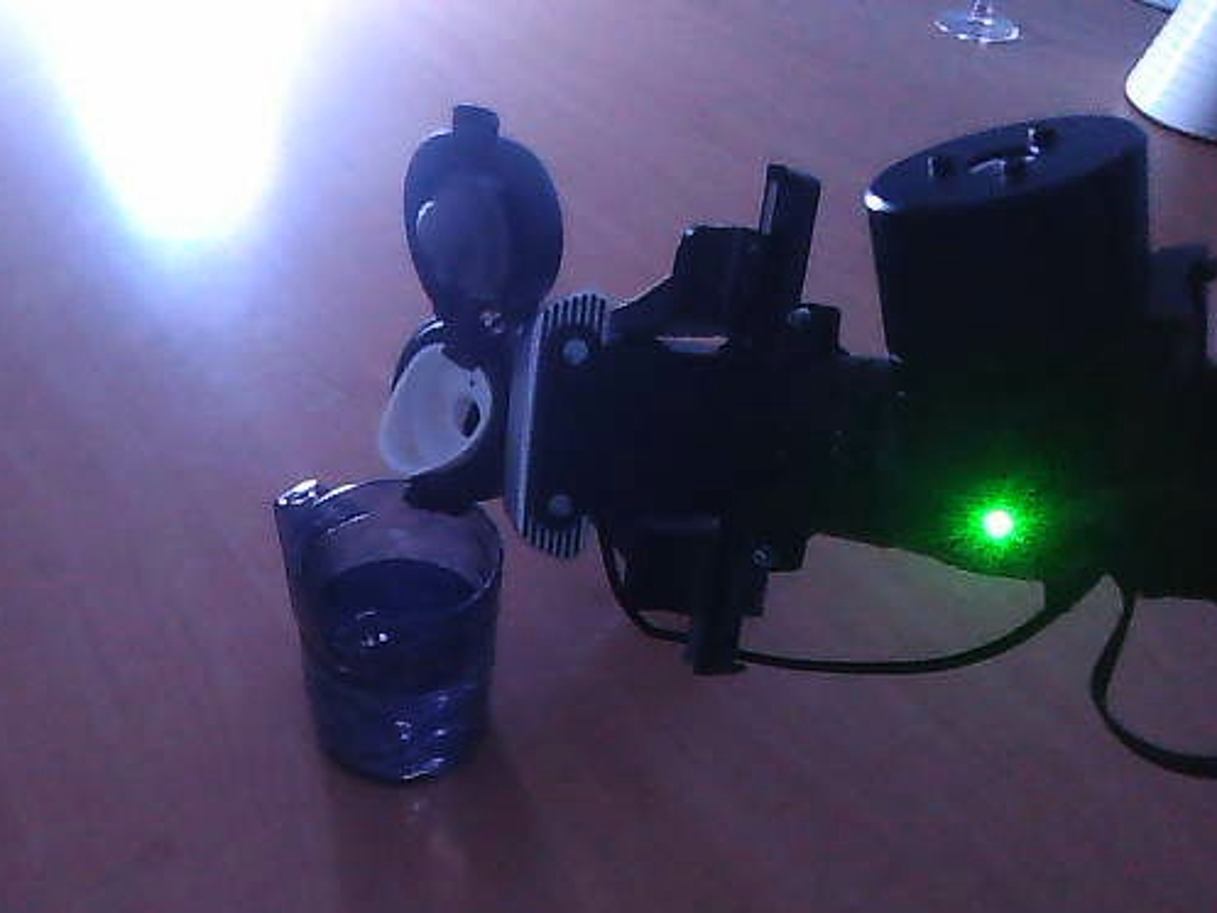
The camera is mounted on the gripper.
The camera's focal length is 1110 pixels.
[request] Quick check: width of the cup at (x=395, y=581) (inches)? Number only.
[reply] 2.8
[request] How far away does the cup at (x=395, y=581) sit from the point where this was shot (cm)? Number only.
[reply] 44.6
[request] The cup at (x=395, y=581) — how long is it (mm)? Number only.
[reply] 119
